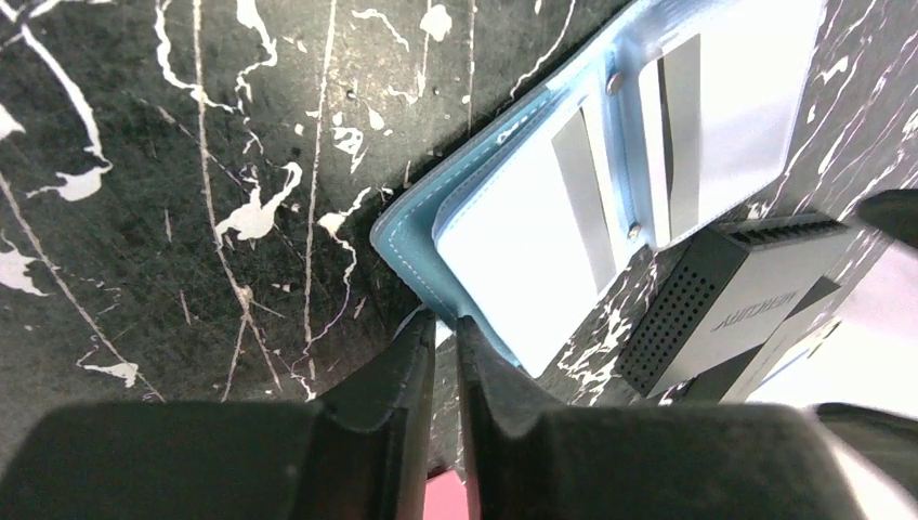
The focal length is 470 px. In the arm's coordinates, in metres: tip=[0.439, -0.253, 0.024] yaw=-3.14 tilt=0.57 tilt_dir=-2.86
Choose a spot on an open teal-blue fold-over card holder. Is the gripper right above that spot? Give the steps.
Open teal-blue fold-over card holder: at (402, 233)
Going straight down, the gripper lands at: (442, 320)
Error right in the image ≈ -0.012 m
Error up in the image ≈ 0.040 m
Image right, in the arm's axes = (cos(yaw), sin(yaw)) = (cos(-3.14), sin(-3.14)) = (-1.000, -0.002)
Image up, in the arm's axes = (-sin(yaw), cos(yaw)) = (0.002, -1.000)
Move = error right · image right + error up · image up = -0.012 · (-1.000, -0.002) + 0.040 · (0.002, -1.000) = (0.012, -0.040) m
Goal = tip + move = (0.439, -0.253) + (0.012, -0.040) = (0.451, -0.293) m
Distance to move = √(0.012² + (-0.040)²) = 0.042 m
Lined up (within 0.02 m)? 0.042 ≥ 0.02, so no
